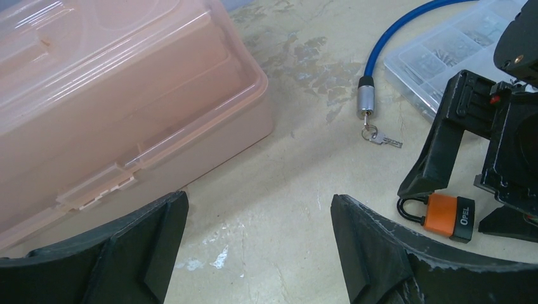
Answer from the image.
Input: After a horizontal flip (left swapped with right), which half of the image would the orange padlock be in, right or left? Answer in JSON.
Output: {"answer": "left"}
Input: Which image half, right or left, should the arm drop a lid in so it is on the other side from the orange padlock? Answer in JSON.
Output: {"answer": "left"}
Input: Pushed sideways the short way to the frame's border, which border does the small key at pixel (378, 139) hit, left or right? Answer in JSON.
Output: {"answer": "right"}
Input: Would you disagree or agree that, from the camera's view, the small key at pixel (378, 139) is not on the gripper's left? Answer in JSON.
Output: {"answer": "agree"}
